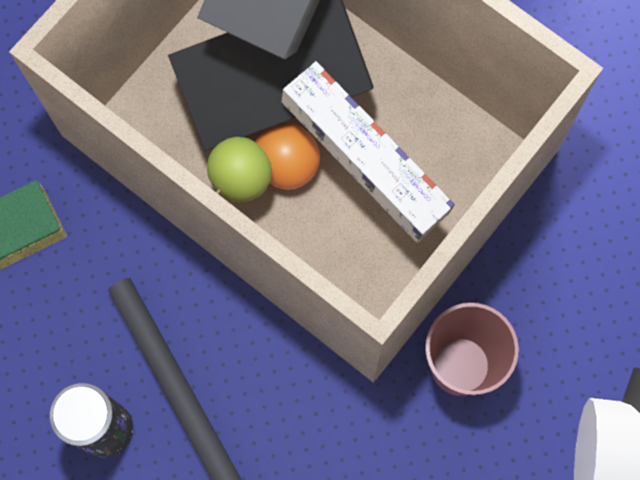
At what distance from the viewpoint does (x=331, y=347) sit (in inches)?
48.75

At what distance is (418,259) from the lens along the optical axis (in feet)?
4.156

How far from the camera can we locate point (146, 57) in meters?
1.318

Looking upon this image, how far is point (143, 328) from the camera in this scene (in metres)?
1.230

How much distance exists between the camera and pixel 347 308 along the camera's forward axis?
1.035 metres

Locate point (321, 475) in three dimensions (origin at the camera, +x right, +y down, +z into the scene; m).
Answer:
(0.001, 0.222, 1.219)

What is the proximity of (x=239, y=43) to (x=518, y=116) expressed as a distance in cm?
28.0

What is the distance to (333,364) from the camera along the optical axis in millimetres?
1245

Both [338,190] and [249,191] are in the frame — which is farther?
[338,190]

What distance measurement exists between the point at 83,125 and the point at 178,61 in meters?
0.121

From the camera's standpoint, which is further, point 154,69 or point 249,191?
point 154,69

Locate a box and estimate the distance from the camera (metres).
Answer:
[257,79], 1.213 metres

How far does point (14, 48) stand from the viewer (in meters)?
1.092

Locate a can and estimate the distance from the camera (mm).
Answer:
(91, 420), 1100 mm

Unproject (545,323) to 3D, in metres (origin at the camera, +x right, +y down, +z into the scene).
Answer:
(0.219, 0.081, 1.253)

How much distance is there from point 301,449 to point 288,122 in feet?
1.031

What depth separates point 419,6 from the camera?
1200 millimetres

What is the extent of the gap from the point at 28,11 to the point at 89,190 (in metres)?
0.206
